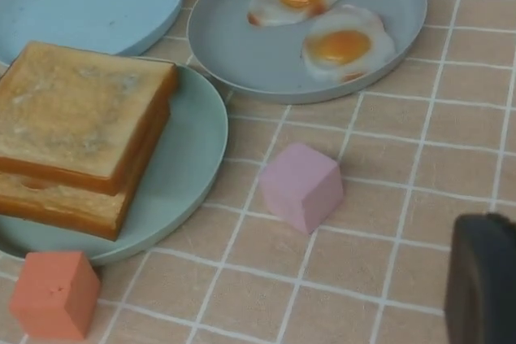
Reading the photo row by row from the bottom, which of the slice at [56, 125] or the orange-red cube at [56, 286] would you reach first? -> the orange-red cube
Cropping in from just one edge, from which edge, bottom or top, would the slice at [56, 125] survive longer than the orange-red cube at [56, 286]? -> bottom
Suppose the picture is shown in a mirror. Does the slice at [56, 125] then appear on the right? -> yes
